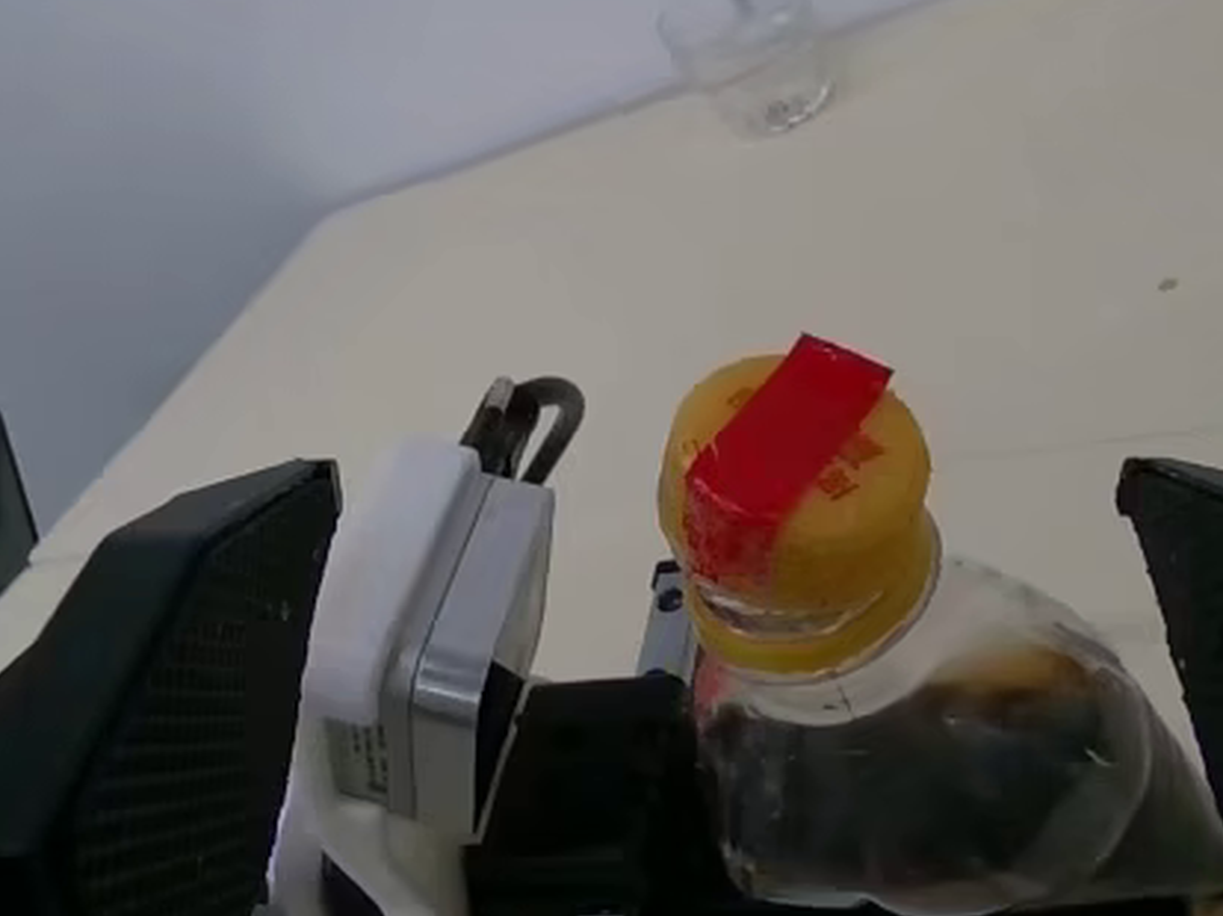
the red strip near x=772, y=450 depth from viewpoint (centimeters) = 11
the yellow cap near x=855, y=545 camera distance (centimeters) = 11
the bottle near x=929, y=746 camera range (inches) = 5
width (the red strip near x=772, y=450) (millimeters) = 10
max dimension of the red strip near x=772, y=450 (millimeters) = 28
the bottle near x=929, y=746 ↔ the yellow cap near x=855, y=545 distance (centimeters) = 3
